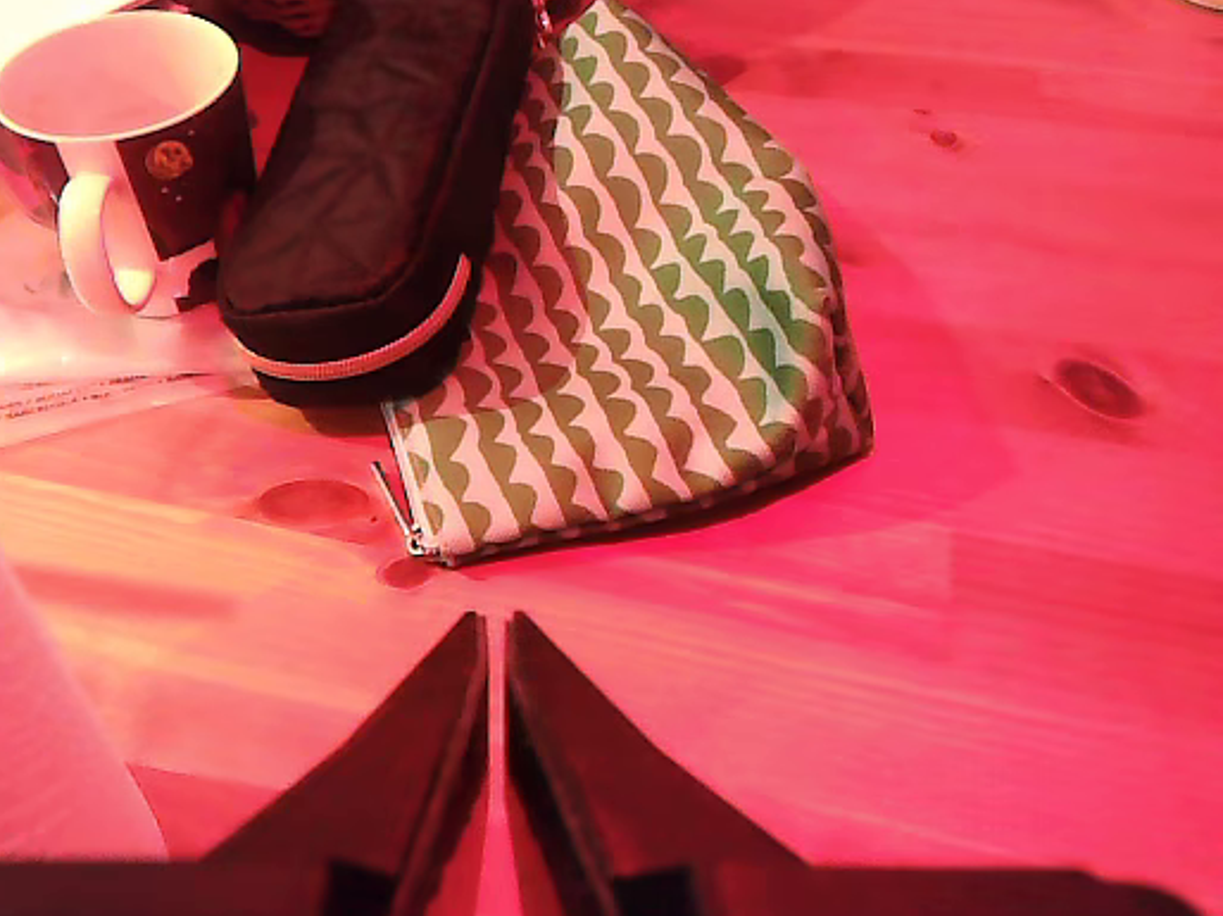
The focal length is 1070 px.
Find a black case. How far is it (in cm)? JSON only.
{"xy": [377, 165], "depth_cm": 34.7}
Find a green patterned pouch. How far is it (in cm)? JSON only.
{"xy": [653, 298], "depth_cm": 35.3}
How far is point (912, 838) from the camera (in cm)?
25.4
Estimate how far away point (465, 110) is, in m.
0.369
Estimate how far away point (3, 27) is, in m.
0.399
